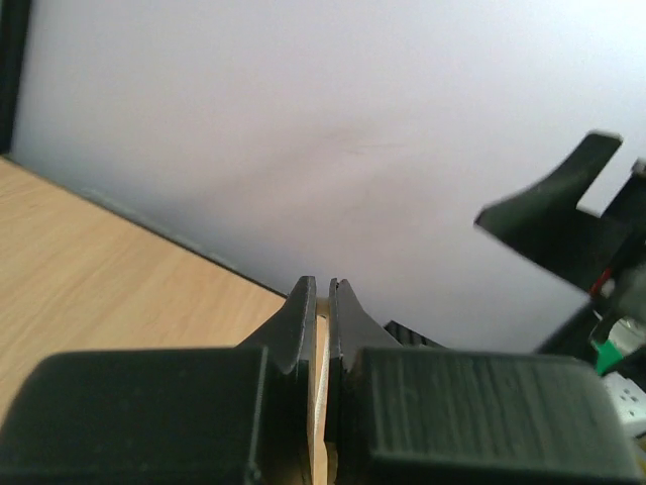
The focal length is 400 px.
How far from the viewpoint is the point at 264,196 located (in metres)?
0.648

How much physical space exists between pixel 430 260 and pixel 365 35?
1.210 feet

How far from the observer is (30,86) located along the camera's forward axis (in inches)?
23.02

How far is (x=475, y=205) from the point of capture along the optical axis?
2.071ft

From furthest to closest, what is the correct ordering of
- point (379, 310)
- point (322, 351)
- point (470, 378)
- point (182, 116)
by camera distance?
point (379, 310) > point (182, 116) > point (322, 351) > point (470, 378)

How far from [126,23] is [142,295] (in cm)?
37.4

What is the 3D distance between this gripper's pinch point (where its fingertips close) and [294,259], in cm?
55.2

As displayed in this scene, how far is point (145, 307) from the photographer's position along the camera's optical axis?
0.492 m

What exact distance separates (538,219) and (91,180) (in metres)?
0.662

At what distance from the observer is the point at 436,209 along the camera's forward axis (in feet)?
2.092

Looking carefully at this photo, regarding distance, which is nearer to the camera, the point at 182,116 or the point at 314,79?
the point at 314,79

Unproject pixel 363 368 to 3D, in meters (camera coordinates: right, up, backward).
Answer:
(0.004, -0.012, -0.037)

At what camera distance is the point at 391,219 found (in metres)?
0.652

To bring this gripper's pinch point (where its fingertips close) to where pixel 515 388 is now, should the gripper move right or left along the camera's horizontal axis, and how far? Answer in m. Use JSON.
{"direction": "right", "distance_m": 0.022}

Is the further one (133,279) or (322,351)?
(133,279)

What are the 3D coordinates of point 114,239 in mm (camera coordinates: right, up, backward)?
(-295, 5, -555)

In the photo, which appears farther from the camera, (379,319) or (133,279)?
(379,319)

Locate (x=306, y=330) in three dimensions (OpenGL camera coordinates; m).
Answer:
(-0.004, -0.020, -0.092)

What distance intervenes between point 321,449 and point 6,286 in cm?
46.1

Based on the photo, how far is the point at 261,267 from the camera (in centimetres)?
71.1

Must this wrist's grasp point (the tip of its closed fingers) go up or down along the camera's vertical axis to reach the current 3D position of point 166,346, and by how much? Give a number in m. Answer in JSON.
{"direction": "down", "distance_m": 0.103}

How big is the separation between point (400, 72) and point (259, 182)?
0.267 metres

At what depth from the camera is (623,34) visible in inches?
19.49

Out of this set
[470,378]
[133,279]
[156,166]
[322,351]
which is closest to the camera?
[470,378]

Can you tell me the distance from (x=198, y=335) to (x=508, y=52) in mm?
546

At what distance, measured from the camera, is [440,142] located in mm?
584

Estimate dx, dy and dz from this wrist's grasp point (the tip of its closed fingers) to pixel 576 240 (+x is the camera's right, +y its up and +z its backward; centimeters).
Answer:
(18.0, 2.0, -11.8)
